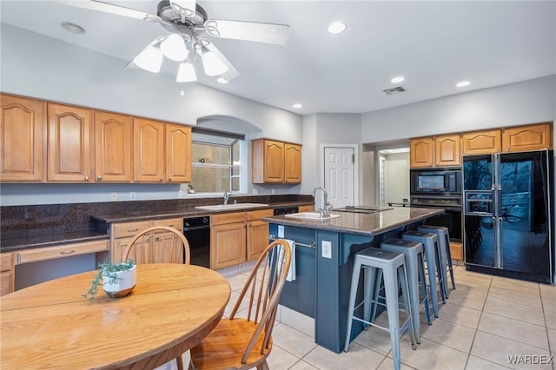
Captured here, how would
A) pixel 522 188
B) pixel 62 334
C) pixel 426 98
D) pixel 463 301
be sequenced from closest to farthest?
pixel 62 334
pixel 463 301
pixel 522 188
pixel 426 98

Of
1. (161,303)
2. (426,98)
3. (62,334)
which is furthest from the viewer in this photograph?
(426,98)

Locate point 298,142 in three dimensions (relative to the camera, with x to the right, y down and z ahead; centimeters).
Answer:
(41, -86, 518)

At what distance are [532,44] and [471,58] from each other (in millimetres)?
511

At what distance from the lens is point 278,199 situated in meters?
5.12

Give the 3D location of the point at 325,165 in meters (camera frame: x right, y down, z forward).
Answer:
(0.93, -0.38, 5.06)

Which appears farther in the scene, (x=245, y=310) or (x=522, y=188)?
(x=522, y=188)

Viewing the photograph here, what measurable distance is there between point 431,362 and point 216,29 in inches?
109

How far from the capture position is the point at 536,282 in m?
3.26

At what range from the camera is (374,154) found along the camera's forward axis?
5.57 metres

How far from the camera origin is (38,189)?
2615mm

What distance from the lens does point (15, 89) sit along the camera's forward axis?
231 cm

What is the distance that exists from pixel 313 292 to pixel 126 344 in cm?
161

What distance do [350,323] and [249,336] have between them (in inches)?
36.9

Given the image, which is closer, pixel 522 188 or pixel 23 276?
pixel 23 276

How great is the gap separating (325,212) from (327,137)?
285 cm

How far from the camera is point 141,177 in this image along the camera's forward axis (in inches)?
122

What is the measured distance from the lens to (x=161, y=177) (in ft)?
10.7

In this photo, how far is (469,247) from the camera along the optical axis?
3.66 meters

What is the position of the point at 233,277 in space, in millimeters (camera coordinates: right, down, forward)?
(-628, 1299, 3617)

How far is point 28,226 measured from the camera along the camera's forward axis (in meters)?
2.53

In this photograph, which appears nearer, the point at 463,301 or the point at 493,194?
the point at 463,301

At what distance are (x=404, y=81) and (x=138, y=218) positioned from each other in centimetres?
380
